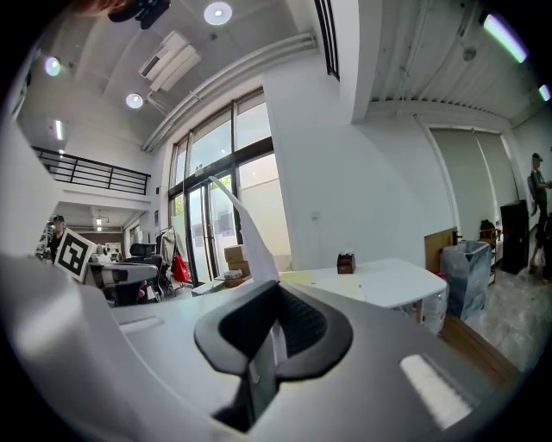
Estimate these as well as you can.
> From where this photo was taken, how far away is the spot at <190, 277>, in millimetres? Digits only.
2692
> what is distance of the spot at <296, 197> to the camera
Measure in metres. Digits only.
1.645
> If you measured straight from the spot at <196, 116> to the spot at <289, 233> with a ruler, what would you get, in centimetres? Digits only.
398.1
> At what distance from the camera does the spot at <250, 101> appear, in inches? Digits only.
97.9
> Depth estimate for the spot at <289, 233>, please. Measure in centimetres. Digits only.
164.2
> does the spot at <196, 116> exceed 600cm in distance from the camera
No.
